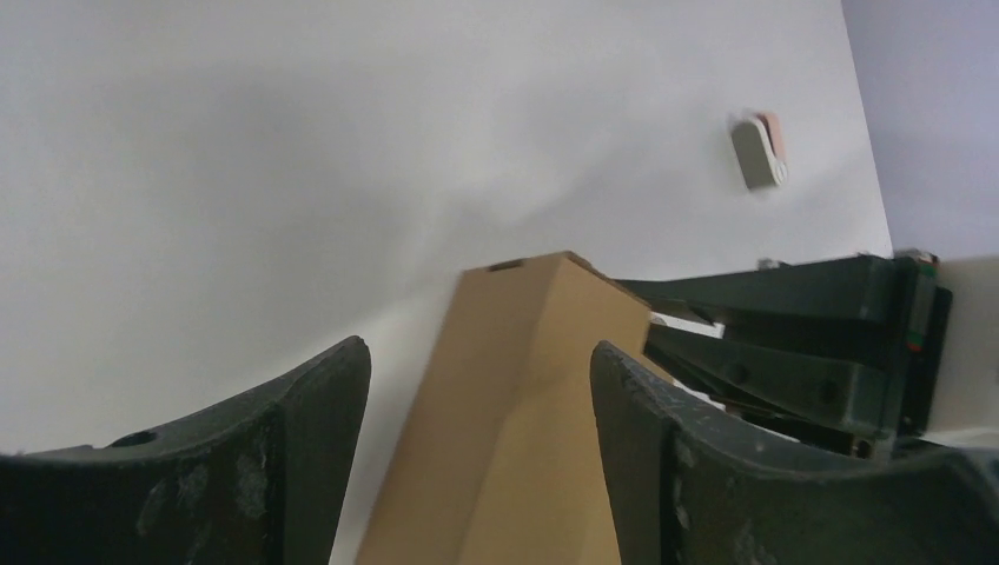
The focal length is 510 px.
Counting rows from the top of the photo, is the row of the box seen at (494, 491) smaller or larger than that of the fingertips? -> larger
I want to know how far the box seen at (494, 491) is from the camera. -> 170 mm
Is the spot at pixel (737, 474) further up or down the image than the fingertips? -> down
